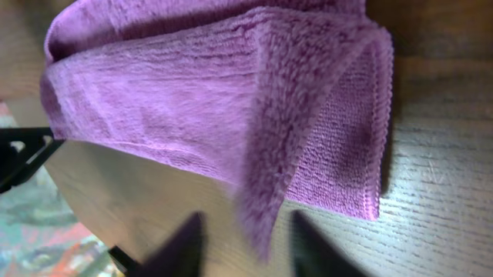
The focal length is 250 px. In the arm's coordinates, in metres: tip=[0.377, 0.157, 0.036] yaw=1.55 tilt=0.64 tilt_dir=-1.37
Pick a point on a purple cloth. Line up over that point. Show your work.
Purple cloth: at (232, 88)
Where the gripper would land: (267, 202)
Gap right in the picture ≈ -0.031 m
Gap up in the picture ≈ 0.038 m
Picture right, in the arm's axes = (cos(yaw), sin(yaw)) = (cos(1.55), sin(1.55)) = (0.021, 1.000)
Picture up, in the arm's axes = (-sin(yaw), cos(yaw)) = (-1.000, 0.021)
Move = gap right * picture right + gap up * picture up = -0.031 * (0.021, 1.000) + 0.038 * (-1.000, 0.021) = (-0.039, -0.030) m
Goal = tip + move = (0.377, 0.157) + (-0.039, -0.030) = (0.338, 0.127) m
Length of the move = sqrt((-0.039)^2 + (-0.030)^2) = 0.049 m
Lined up to begin with (within 0.02 m)? 0.049 >= 0.02, so no
